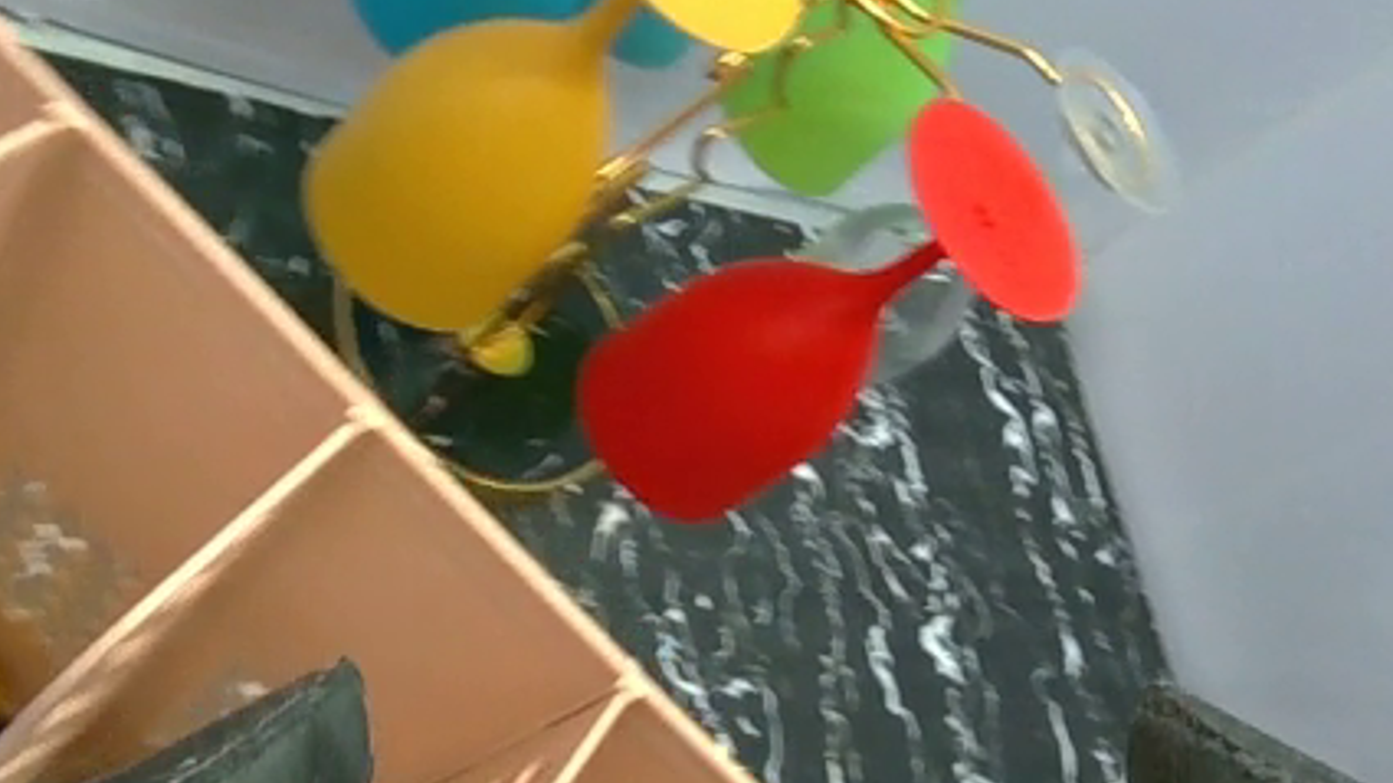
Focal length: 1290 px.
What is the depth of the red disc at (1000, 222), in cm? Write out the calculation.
Real size ≈ 7.4 cm
Edges: (924, 108), (1062, 315)
Apparent size = √((1062 - 924)² + (315 - 108)²) = 249 px
Distance = focal length · real size / apparent size = 1290 · 7.4 / 249 = 38.3 cm
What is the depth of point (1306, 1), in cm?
79.8
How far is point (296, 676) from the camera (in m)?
0.34
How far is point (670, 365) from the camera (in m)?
0.44
